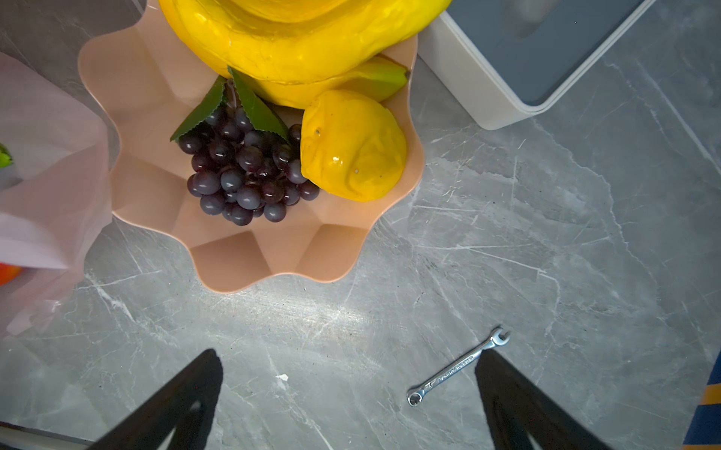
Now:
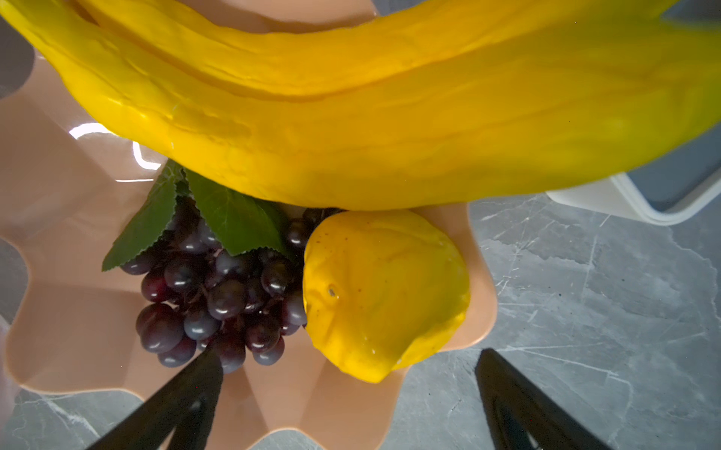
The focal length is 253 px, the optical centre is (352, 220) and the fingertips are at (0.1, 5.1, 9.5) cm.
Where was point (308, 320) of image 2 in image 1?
[303, 154]
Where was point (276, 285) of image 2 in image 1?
[282, 159]
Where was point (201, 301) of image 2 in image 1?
[232, 167]
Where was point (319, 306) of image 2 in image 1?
[310, 143]
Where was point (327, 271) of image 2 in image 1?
[315, 120]
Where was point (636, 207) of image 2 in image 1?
[513, 103]
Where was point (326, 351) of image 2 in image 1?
[311, 168]
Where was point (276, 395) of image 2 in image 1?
[278, 250]
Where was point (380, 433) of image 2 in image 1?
[351, 261]
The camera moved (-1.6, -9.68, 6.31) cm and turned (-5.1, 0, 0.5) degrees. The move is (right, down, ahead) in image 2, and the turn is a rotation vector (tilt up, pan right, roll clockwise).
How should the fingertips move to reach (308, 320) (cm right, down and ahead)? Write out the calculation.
In image 1: (303, 154)
Lens distortion: small
Corrected for the turn = (303, 154) rotated by (5.1, 0, -0.5) degrees = (301, 130)
Disparity in y = 130 - 320 = -190 px
Pixels from centre = 130 - 220 = -90 px
Depth = (focal length · move down - pixels from centre · move ahead) / disparity = (253 · (-9.68) - (-90) · 6.31) / (-190) = (-2449.04 - (-567.9)) / (-190) = -1881.14 / (-190) = 9.9 cm
Right of the camera ≈ -1.7 cm
Down from the camera ≈ 3.7 cm
Offset = (right, down, depth) - fingertips = (-1.7, 3.7, 9.9) - (0.1, 5.1, 9.5) = (-1.8, -1.4, 0.4) cm
Would closing now pinch that exact spot? maybe
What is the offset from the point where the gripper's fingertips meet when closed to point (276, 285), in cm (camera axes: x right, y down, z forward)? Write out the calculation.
In image 1: (282, 159)
Lens distortion: small
Corrected for the turn = (282, 159) rotated by (5.1, 0, -0.5) degrees = (280, 135)
Disparity in y = 135 - 285 = -150 px
Pixels from centre = 135 - 220 = -85 px
Depth = (focal length · move down - pixels from centre · move ahead) / disparity = (253 · (-9.68) - (-85) · 6.31) / (-150) = (-2449.04 - (-536.35)) / (-150) = -1912.69 / (-150) = 12.8 cm
Right of the camera ≈ -3.8 cm
Down from the camera ≈ 3.1 cm
Offset = (right, down, depth) - fingertips = (-3.8, 3.1, 12.8) - (0.1, 5.1, 9.5) = (-3.9, -2.0, 3.3) cm
Would closing now pinch that exact spot? no
